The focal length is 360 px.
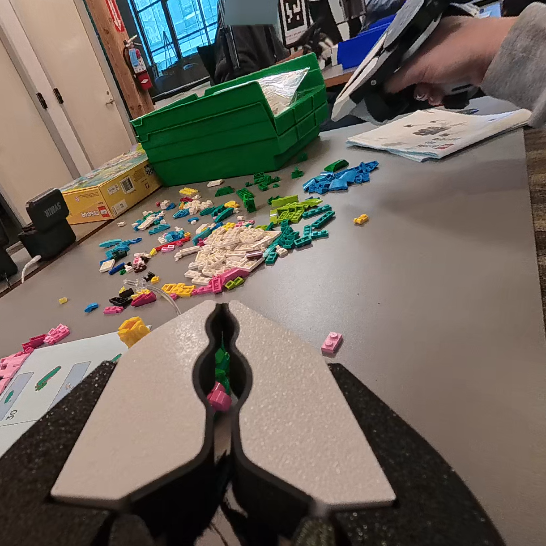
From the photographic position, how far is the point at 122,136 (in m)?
5.079

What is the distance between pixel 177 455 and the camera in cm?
6.4

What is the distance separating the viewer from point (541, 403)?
0.177 meters

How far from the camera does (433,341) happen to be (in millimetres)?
225

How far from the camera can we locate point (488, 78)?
1.296ft

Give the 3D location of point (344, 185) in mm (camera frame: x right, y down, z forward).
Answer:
(79, -97, 473)

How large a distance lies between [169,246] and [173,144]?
30.2 cm

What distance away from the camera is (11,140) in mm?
3681

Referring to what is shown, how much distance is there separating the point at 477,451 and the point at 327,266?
0.629ft

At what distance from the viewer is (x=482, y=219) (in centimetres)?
33.8

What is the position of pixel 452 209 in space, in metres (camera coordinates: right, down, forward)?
(0.155, -0.050, 0.367)

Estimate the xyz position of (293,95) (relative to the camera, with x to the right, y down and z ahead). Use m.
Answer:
(0.023, -0.277, 0.652)

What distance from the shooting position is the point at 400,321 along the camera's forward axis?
24.7 centimetres

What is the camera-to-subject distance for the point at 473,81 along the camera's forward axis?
16.31 inches
